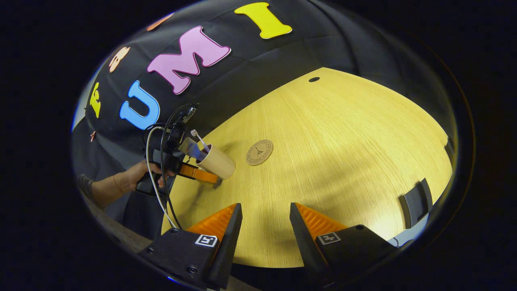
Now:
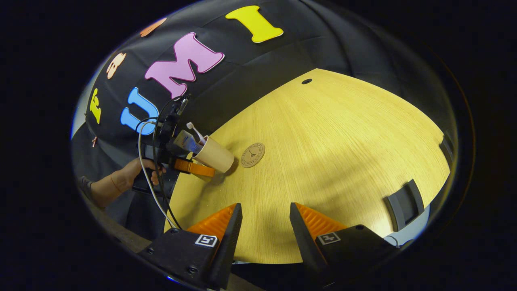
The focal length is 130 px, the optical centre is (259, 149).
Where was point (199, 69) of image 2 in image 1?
[204, 63]
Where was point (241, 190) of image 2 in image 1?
[247, 189]
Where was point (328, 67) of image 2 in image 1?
[335, 66]
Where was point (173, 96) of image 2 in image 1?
[175, 90]
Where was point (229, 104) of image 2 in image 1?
[233, 99]
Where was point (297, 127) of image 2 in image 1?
[308, 125]
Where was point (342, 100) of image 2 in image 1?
[353, 99]
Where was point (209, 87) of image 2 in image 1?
[213, 81]
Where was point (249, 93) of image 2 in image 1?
[254, 89]
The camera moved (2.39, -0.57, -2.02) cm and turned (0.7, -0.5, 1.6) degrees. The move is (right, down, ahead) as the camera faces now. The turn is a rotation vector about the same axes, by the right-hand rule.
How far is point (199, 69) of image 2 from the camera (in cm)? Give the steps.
In image 1: (204, 63)
Lens distortion: too large to triangulate
Estimated depth ≈ 45.4 cm
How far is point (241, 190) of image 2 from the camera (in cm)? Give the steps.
In image 1: (247, 189)
Lens distortion: too large to triangulate
Estimated depth ≈ 30.6 cm
